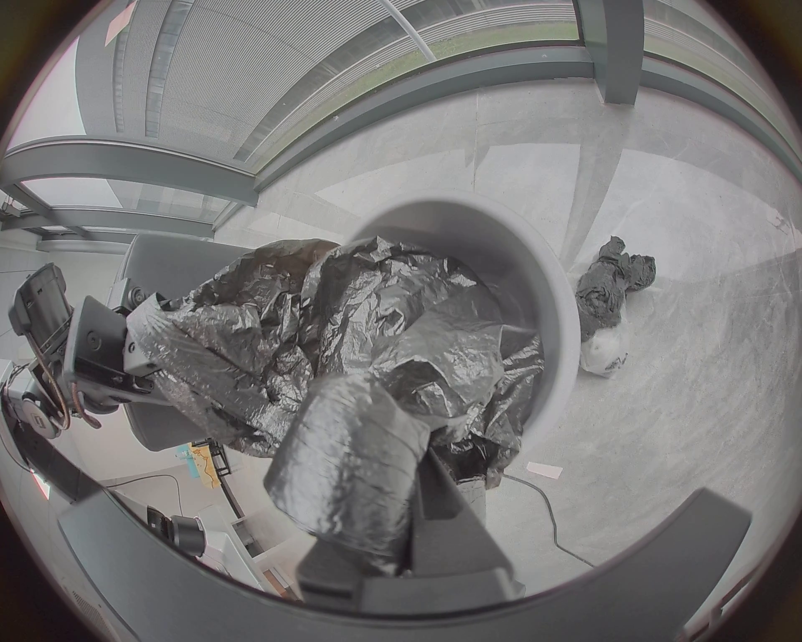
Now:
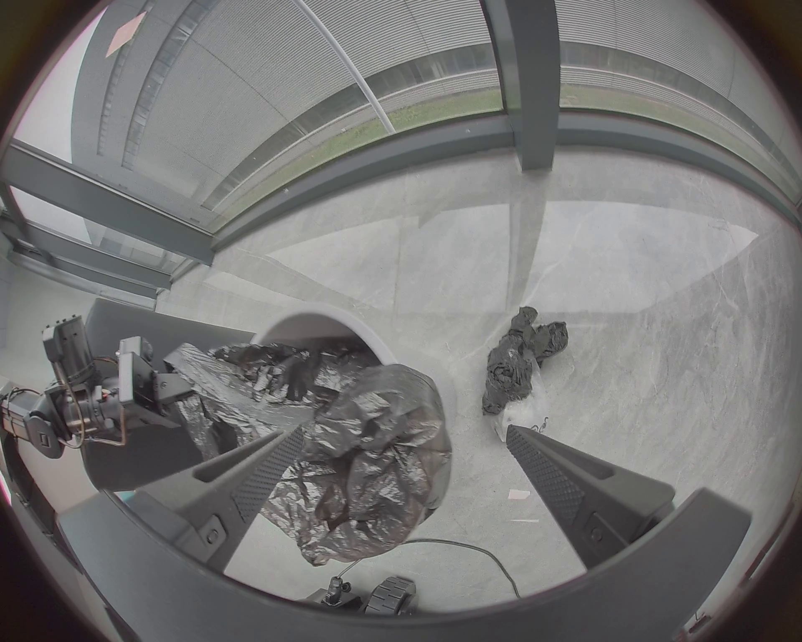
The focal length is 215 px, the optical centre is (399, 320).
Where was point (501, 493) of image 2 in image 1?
[566, 429]
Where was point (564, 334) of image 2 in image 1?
[653, 269]
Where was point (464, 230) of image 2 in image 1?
[547, 153]
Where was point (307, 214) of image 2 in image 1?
[363, 139]
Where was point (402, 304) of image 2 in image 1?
hidden
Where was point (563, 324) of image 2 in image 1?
[652, 258]
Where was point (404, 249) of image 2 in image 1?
[481, 169]
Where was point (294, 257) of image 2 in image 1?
[352, 183]
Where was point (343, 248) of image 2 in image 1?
[409, 169]
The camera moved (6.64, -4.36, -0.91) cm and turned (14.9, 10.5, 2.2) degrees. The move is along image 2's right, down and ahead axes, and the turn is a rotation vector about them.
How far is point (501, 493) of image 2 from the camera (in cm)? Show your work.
Match in image 1: (566, 429)
Lens distortion: too large to triangulate
Estimated depth ≈ 27.4 cm
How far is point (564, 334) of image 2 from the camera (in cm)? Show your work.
Match in image 1: (653, 269)
Lens distortion: too large to triangulate
Estimated depth ≈ 25.2 cm
